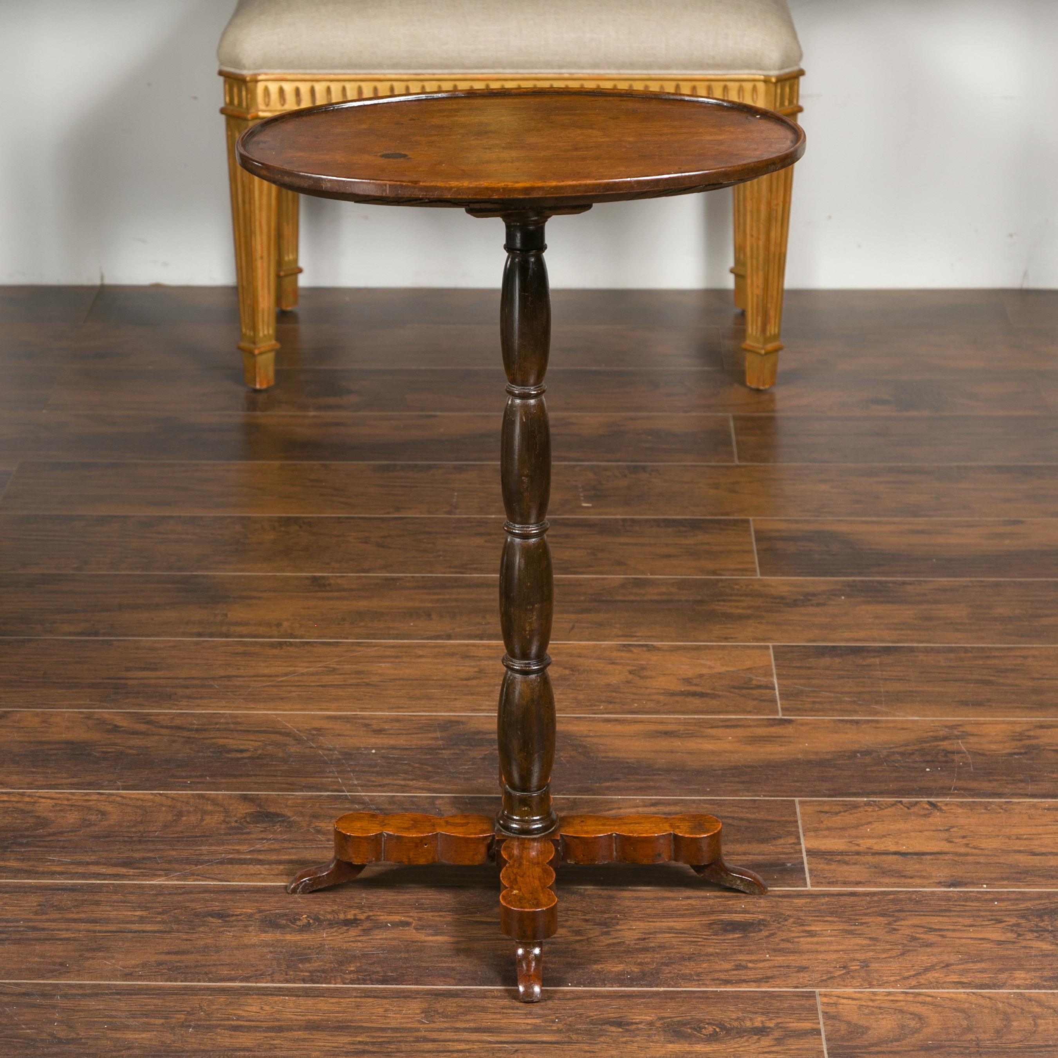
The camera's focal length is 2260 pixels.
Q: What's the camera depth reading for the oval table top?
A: 1.90 meters
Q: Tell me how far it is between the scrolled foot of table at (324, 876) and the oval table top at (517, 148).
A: 0.70 meters
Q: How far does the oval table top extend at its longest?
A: 0.48 meters
